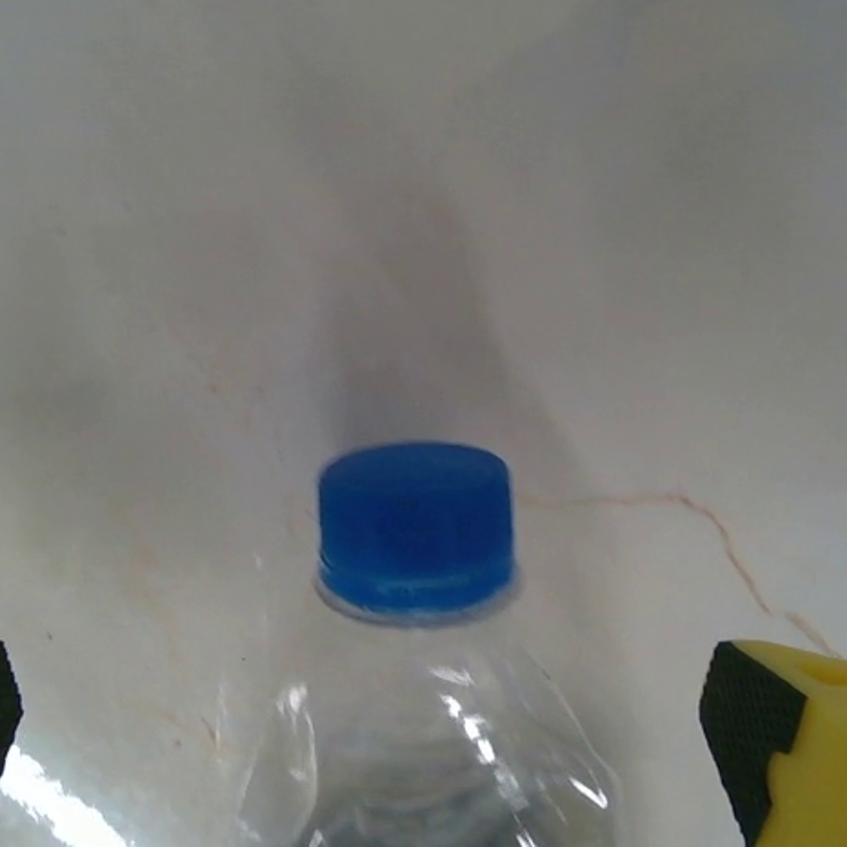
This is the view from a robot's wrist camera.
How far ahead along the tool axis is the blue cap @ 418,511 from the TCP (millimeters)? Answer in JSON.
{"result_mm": 14}
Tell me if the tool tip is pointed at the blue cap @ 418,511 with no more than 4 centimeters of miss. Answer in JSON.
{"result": true}
